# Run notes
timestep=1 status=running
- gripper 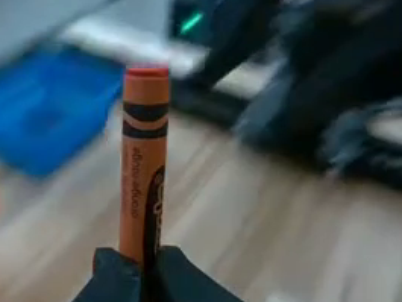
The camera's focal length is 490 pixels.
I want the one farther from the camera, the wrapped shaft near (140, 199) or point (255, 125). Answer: point (255, 125)
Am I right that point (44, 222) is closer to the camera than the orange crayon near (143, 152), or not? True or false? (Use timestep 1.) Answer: false
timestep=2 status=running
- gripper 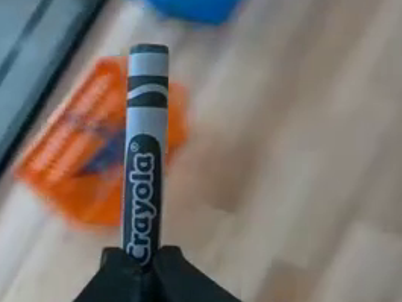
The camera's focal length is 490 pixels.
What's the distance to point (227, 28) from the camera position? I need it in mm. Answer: about 529 millimeters
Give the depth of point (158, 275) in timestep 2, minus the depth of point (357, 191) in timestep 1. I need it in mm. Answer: -461 millimeters
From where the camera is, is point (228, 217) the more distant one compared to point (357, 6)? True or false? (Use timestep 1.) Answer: true
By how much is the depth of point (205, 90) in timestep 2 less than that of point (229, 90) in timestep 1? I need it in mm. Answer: 156 millimeters
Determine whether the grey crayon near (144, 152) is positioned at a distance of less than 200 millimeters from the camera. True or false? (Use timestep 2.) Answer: true
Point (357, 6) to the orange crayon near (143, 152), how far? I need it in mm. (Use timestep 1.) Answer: about 184 millimeters
